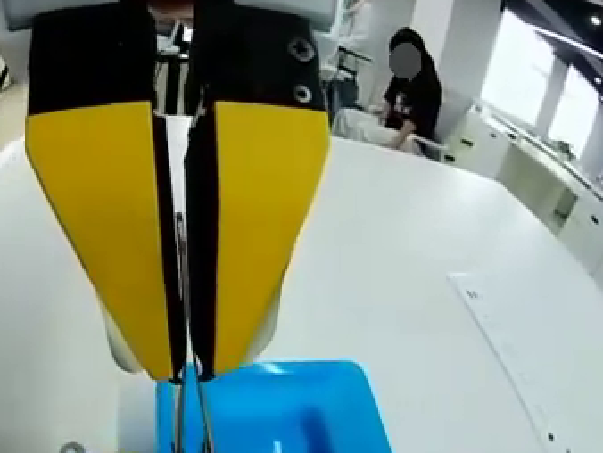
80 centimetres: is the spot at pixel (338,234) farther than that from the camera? No.
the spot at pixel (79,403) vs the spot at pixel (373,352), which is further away The spot at pixel (373,352).
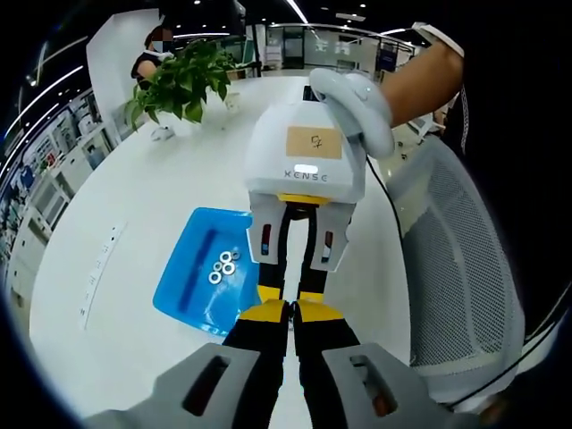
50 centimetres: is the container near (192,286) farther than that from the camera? No.
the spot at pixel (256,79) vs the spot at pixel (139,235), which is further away The spot at pixel (256,79).
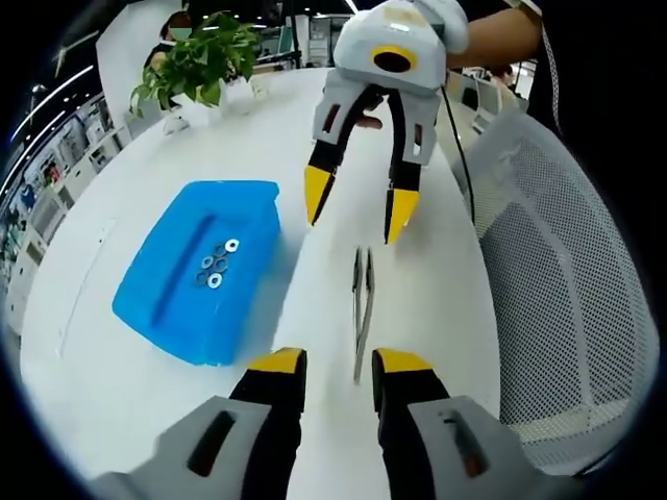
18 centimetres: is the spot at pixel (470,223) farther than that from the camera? Yes.
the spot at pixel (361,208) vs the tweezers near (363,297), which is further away The spot at pixel (361,208).
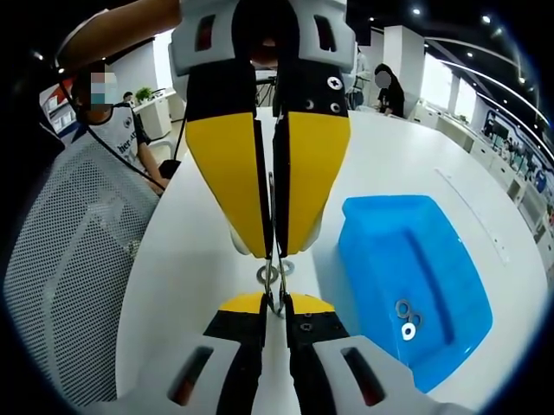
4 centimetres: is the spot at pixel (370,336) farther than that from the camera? Yes.
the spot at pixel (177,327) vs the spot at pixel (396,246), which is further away The spot at pixel (396,246).
